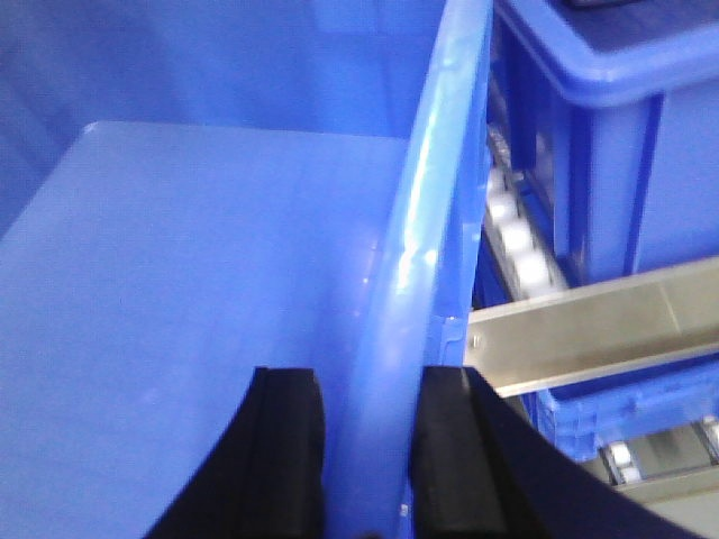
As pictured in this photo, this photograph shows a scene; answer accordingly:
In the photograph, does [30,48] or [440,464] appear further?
[30,48]

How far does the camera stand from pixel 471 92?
164 mm

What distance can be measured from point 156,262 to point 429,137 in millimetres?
251

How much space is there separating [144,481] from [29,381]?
0.319 ft

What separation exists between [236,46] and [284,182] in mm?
90

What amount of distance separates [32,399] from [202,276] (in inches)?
4.32

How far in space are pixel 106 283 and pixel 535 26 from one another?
28.8 centimetres

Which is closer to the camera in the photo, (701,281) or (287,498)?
(287,498)

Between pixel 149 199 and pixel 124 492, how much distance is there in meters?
0.18

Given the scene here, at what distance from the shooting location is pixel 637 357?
1.218 ft

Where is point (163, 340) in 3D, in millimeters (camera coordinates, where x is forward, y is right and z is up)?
(307, -106, -50)

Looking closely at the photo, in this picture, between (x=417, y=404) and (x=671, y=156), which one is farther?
(x=671, y=156)

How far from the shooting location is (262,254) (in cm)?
33.3

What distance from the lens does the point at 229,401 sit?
0.28 m

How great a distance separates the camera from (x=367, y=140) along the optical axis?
362 millimetres

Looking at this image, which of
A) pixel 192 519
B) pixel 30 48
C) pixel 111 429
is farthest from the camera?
pixel 30 48

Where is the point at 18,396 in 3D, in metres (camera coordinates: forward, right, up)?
(0.292, -0.177, -0.077)

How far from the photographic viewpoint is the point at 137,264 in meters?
0.35

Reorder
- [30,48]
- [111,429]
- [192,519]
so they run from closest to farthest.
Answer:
1. [192,519]
2. [111,429]
3. [30,48]

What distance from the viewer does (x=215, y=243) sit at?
0.34 meters

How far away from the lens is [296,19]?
0.34 m

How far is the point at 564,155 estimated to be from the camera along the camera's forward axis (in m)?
0.33

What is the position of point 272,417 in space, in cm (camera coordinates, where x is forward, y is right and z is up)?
(9.4, -1.4, -2.8)
